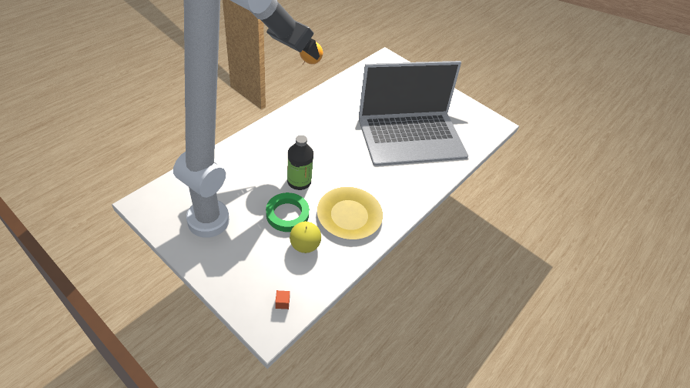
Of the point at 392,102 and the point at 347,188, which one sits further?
the point at 392,102

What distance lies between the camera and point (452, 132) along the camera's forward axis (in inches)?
61.58

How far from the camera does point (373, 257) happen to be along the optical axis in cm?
123.4

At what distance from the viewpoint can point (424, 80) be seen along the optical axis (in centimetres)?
151.5

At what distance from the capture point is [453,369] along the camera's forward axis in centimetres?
170.6

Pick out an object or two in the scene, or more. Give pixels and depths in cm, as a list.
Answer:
- cube (282, 299): 109.6 cm
- plate (350, 212): 131.5 cm
- laptop (410, 112): 159.1 cm

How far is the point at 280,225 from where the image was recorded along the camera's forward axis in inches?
48.74

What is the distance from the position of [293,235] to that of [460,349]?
93.0 centimetres

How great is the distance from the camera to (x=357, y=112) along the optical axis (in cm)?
159.6

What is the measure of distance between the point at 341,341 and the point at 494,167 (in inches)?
47.78

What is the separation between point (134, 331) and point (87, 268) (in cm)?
33.9

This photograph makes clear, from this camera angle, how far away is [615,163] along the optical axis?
2.514 meters

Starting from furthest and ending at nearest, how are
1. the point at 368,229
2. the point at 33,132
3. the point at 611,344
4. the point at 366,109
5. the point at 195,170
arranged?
the point at 33,132
the point at 611,344
the point at 366,109
the point at 368,229
the point at 195,170

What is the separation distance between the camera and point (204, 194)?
1088 mm

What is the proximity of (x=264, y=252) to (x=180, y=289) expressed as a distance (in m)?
0.744

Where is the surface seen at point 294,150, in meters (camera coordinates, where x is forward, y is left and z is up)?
(1.261, 0.133, 0.115)

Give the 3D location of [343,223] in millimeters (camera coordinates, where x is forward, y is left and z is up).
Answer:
(1289, 5, -80)

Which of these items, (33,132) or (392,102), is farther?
(33,132)
